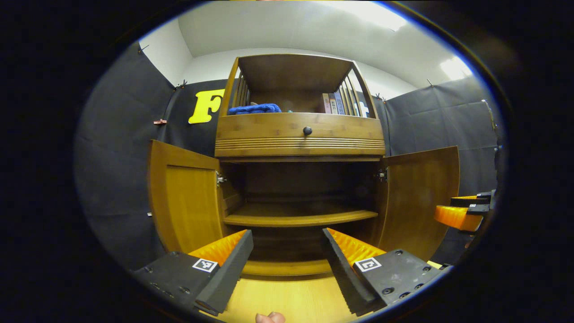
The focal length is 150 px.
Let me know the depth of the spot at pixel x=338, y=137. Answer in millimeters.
About 417 mm from the camera.
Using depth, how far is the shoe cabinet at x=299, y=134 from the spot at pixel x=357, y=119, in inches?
approx 8.5 in
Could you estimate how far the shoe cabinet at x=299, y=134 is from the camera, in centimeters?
About 41.9 cm from the camera.
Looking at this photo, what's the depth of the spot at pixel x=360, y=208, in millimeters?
That's 484 mm.
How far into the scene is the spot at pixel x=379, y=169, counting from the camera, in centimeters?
The camera is 41.9 cm from the spot at pixel x=379, y=169.
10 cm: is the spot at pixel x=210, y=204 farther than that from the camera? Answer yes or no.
yes
